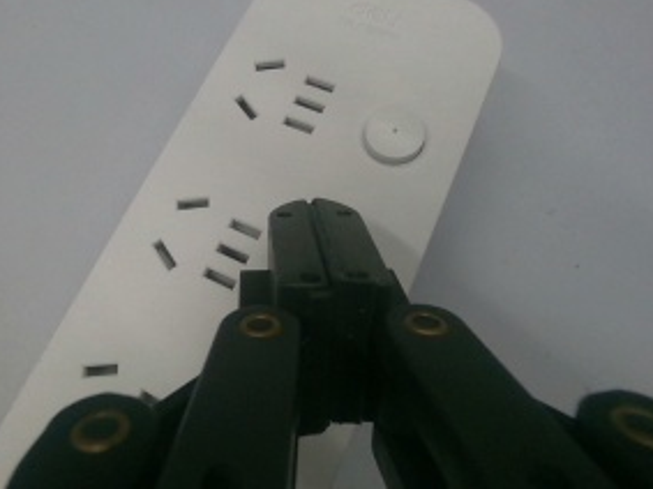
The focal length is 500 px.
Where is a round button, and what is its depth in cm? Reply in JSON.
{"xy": [393, 137], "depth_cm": 11.8}
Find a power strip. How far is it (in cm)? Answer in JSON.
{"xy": [321, 40], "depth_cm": 13.2}
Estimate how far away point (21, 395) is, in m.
0.107
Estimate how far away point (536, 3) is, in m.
0.167
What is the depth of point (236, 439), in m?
0.051
